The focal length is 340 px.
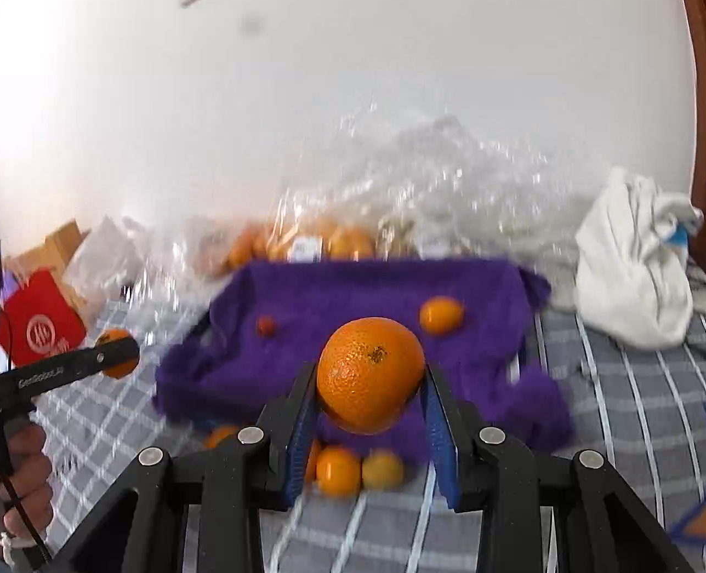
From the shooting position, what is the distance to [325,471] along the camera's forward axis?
19.8 centimetres

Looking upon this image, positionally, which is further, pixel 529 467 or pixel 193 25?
pixel 193 25

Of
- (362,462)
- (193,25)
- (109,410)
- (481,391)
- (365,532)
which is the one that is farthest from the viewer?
(193,25)

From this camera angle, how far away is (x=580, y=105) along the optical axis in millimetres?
342

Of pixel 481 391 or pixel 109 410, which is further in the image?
pixel 109 410

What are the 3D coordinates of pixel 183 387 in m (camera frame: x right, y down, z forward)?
(-0.152, 0.090, 0.266)

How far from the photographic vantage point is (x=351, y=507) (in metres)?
0.19

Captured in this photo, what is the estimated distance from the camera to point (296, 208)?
495mm

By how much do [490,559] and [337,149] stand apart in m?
0.49

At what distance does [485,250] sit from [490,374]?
17.2 centimetres

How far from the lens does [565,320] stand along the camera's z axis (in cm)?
27.8

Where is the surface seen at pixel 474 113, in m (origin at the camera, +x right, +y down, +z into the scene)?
(0.166, -0.241, 0.402)

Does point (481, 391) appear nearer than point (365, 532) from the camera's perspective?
No

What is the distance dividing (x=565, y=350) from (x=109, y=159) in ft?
3.03

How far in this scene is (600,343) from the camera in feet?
0.80

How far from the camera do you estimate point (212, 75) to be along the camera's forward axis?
457 millimetres

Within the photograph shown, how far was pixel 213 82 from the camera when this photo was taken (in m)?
0.47

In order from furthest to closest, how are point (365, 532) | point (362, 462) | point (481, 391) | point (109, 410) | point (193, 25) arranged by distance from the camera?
1. point (193, 25)
2. point (109, 410)
3. point (481, 391)
4. point (362, 462)
5. point (365, 532)

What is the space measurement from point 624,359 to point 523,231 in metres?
0.21

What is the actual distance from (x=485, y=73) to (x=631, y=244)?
296 millimetres

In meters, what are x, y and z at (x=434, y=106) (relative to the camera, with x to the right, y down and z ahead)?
(0.111, -0.251, 0.412)

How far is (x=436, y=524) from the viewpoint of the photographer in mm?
167

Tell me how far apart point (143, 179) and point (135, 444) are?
58.7 centimetres
